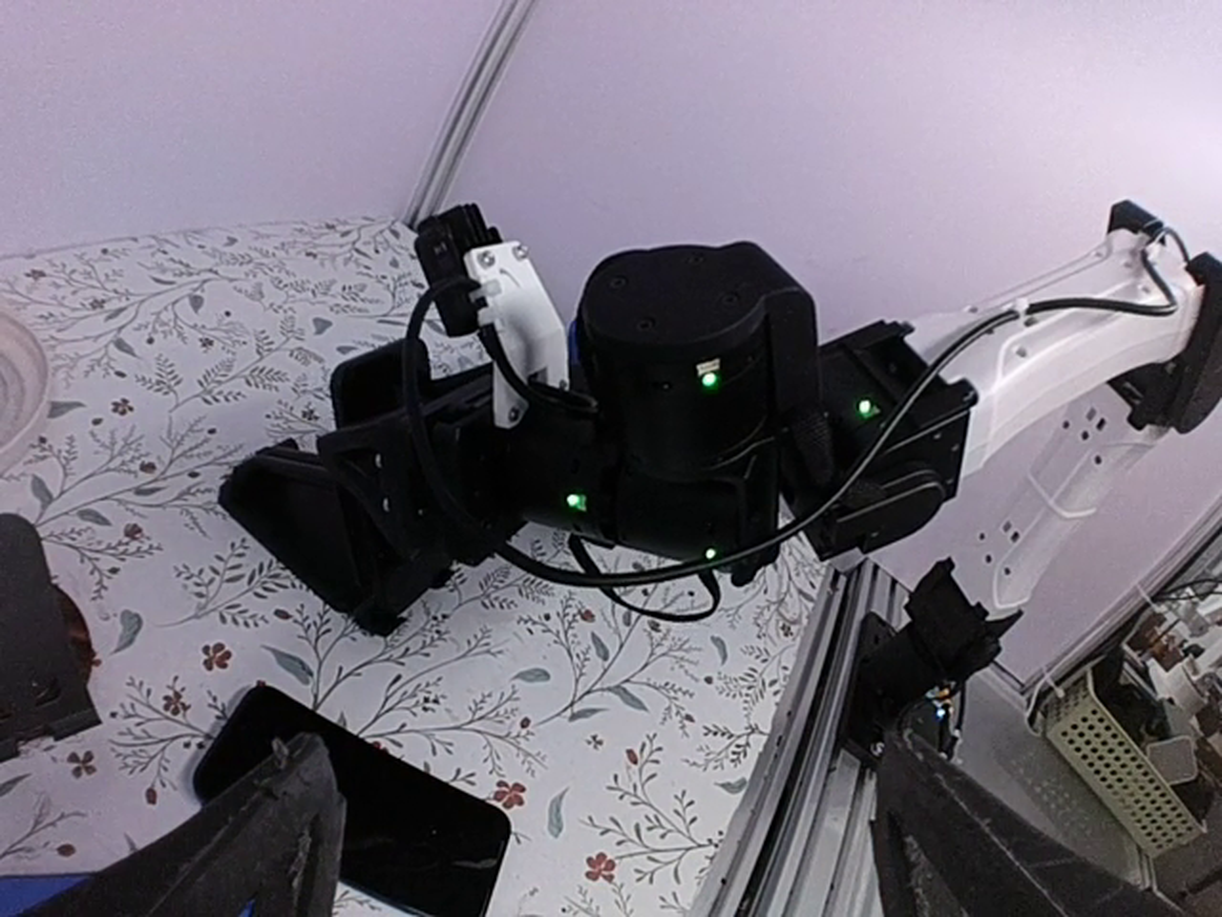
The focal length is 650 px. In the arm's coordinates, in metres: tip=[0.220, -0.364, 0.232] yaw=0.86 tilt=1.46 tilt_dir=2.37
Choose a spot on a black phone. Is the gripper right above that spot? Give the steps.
Black phone: pixel (426, 845)
Where the gripper would land: below the image
Offset right in the image ≈ 0.021 m
Offset up in the image ≈ 0.067 m
Image right, in the arm's axes = (cos(yaw), sin(yaw)) = (cos(0.86), sin(0.86)) = (0.652, 0.758)
Image up, in the arm's axes = (-sin(yaw), cos(yaw)) = (-0.758, 0.652)
Move = offset right × image right + offset up × image up = 0.021 × (0.652, 0.758) + 0.067 × (-0.758, 0.652) = (-0.037, 0.060) m
New position = tip + move = (0.220, -0.364) + (-0.037, 0.060) = (0.183, -0.304) m
Length of the move = √((-0.037)² + 0.060²) = 0.070 m
Lined up (within 0.02 m)? 0.070 ≥ 0.02, so no
